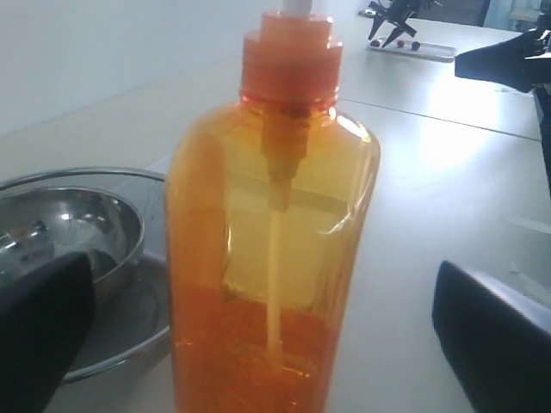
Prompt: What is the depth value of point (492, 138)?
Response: about 70.2 cm

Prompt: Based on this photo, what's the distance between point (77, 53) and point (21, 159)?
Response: about 19.8 cm

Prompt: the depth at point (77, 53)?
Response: about 63.1 cm

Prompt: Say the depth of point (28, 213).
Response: about 32.3 cm

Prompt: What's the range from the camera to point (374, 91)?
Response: about 88.7 cm

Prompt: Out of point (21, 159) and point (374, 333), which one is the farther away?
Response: point (21, 159)

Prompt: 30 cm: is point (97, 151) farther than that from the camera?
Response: yes

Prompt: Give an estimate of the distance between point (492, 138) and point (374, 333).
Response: about 50.4 cm

